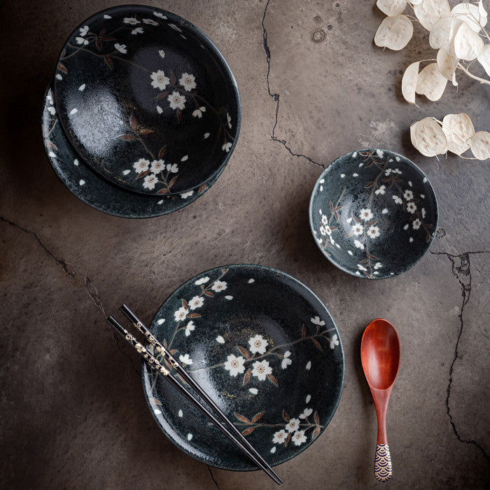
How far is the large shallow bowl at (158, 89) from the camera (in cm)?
77.5
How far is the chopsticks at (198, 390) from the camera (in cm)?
74.1
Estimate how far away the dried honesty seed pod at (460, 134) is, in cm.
81.8
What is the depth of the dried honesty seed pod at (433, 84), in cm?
82.2
